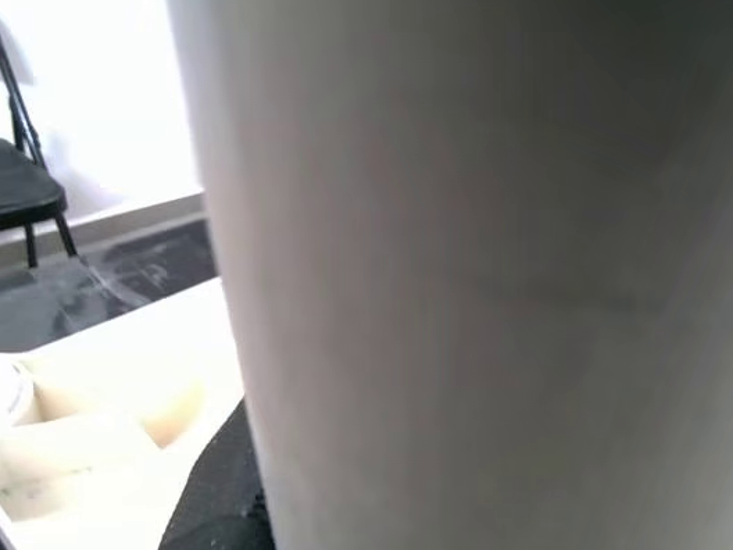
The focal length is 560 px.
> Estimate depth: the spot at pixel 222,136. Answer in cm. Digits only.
5.5
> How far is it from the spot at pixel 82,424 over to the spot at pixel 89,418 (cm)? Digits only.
0.3
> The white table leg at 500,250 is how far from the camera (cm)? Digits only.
4.8
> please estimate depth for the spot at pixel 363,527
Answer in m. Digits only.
0.061
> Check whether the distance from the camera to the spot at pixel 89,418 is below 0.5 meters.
yes
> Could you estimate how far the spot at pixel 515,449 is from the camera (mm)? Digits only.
53
